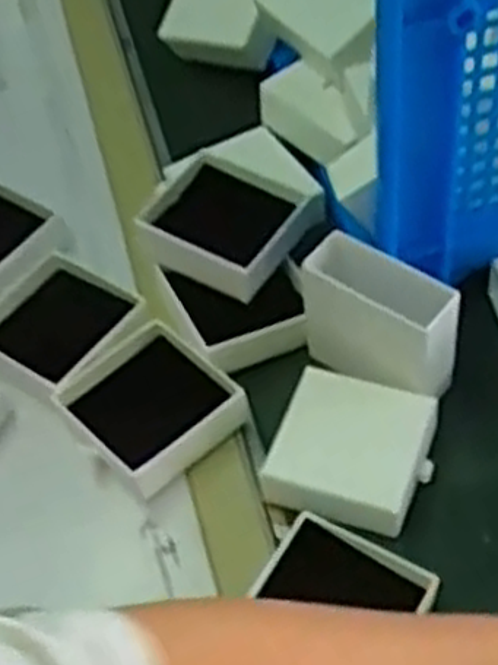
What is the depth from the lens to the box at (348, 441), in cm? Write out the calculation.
Edge pixels: (276, 431), (430, 475)
Real span across the line of sight ≈ 10.0 cm
Apparent span = sqrt((430 - 276)^2 + (475 - 431)^2) = 160 px
Focal length ≈ 1010 px
Depth = focal length * real span / apparent span = 1010 * 10.0 / 160 = 63.1 cm
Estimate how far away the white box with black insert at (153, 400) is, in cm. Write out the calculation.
Edge pixels: (100, 457), (215, 368)
Real span across the line of sight ≈ 9.4 cm
Apparent span = sqrt((215 - 100)^2 + (457 - 368)^2) = 145 px
Depth = focal length * real span / apparent span = 1010 * 9.4 / 145 = 65.5 cm
